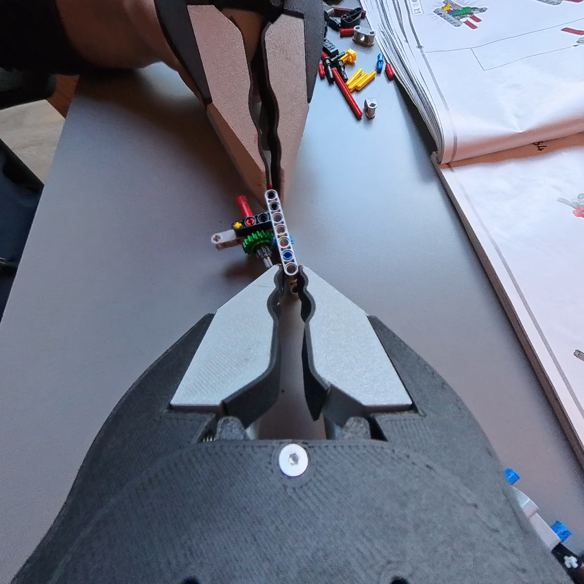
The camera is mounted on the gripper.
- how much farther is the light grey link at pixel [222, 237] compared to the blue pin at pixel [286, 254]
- 0.022 metres.
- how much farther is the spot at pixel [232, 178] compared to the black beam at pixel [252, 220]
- 0.052 metres.
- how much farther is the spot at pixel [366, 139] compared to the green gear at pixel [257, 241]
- 0.051 metres.
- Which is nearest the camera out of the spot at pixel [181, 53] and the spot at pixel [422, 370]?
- The spot at pixel [422, 370].
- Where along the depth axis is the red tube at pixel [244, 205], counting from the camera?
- 0.161 metres.
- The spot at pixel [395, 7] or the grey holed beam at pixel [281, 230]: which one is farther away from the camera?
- The spot at pixel [395, 7].
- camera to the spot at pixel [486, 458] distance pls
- 0.054 metres.
